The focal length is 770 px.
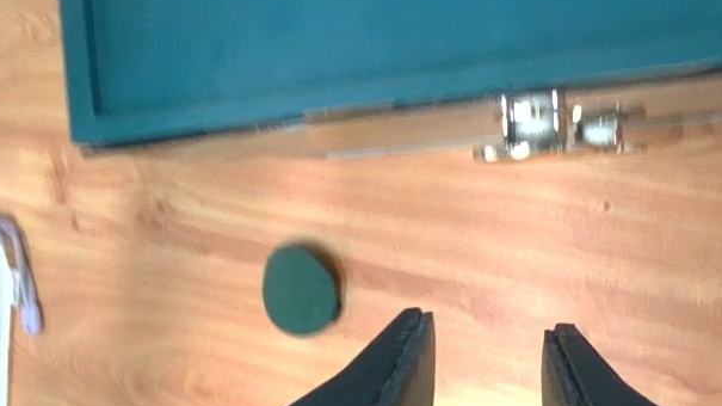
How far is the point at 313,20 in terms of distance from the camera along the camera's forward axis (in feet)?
0.791

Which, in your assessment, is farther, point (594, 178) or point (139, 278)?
point (139, 278)

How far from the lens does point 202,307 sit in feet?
1.604

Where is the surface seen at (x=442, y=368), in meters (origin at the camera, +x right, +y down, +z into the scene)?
(0.044, 0.087, 0.399)

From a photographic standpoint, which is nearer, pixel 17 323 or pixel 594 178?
pixel 594 178

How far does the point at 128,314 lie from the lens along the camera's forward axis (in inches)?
20.60

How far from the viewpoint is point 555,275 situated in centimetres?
36.5

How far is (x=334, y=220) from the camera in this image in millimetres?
434

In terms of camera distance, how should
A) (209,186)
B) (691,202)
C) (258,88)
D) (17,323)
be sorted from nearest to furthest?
(258,88) < (691,202) < (209,186) < (17,323)

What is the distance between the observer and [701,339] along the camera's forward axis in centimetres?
32.7

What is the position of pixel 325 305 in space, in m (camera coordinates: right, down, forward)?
(-0.018, 0.057, 0.432)

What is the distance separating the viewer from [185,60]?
0.879 ft

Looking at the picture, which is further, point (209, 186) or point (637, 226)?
point (209, 186)

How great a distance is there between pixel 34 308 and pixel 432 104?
43.6 cm

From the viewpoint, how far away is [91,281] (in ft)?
1.773

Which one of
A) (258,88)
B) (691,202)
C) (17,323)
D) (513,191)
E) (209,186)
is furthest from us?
(17,323)

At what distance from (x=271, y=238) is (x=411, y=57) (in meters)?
0.252

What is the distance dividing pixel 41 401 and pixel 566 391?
1.782 feet

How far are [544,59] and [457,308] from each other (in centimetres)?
21.3

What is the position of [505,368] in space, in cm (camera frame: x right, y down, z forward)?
(7.4, 8.4, 38.0)

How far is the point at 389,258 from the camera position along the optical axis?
416 mm

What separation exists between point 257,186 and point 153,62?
192mm

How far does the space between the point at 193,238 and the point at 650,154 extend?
281 mm
